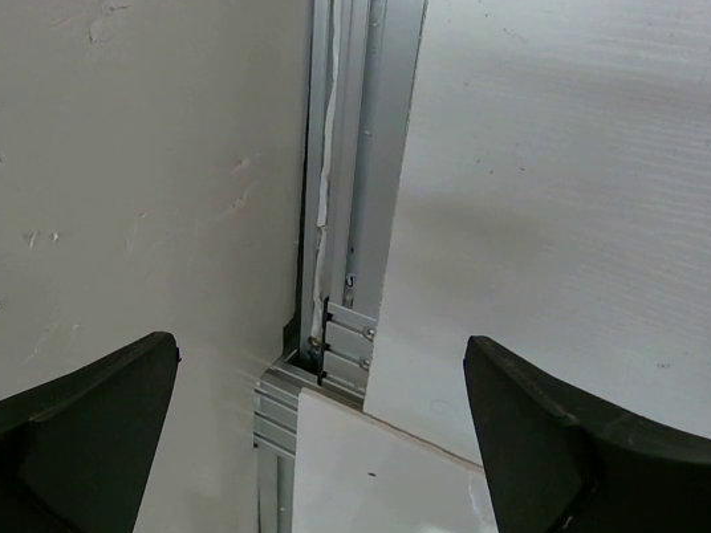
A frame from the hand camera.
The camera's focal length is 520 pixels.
depth at the spot at pixel (579, 306) (centimeters) ... 27.1
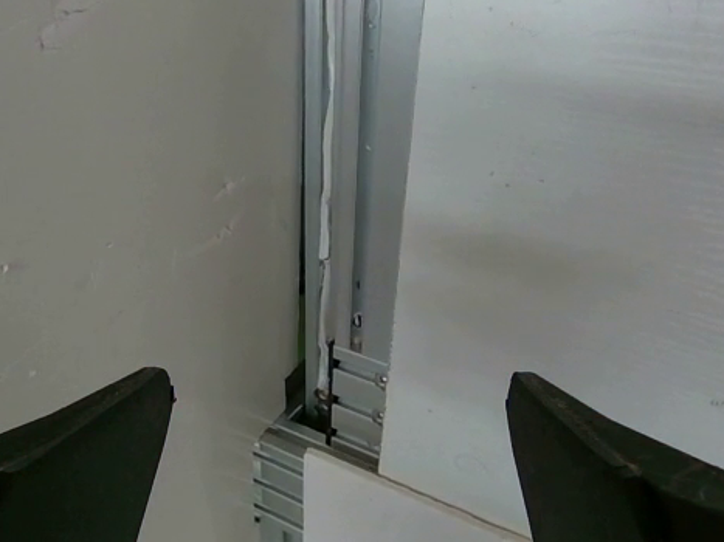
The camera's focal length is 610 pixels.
depth at the spot at pixel (276, 118) (centimeters) ... 34.0
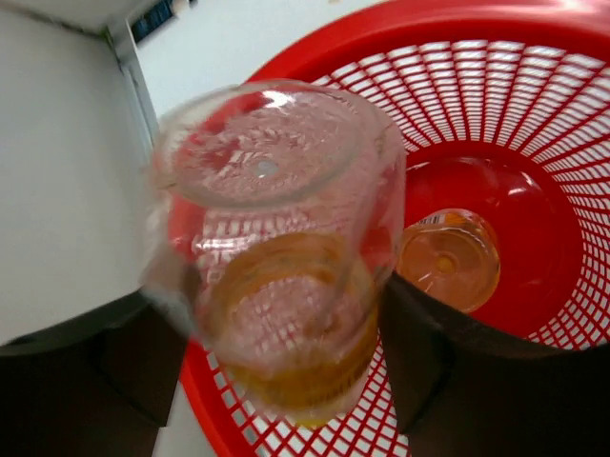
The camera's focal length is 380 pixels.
depth at the spot at pixel (458, 222) (centimeters) ... 22.3
